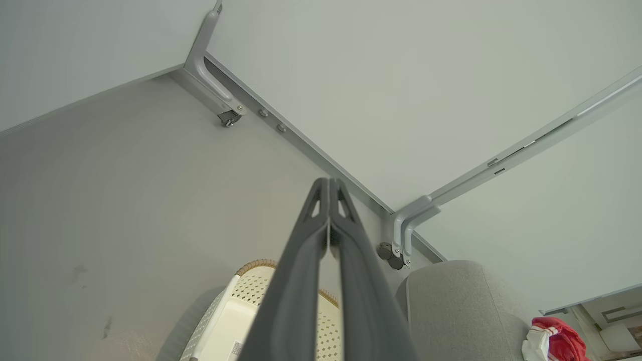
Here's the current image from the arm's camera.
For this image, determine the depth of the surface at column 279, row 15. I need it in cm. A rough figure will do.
It's about 68 centimetres away.
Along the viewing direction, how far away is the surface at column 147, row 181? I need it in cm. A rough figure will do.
Around 52 centimetres.
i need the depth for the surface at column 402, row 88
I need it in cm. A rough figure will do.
Around 74 centimetres.
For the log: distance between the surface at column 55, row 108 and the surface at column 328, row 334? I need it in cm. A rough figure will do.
Somewhere around 66 centimetres.
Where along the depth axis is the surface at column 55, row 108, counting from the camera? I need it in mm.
393 millimetres, roughly.
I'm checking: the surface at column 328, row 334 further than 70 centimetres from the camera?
no
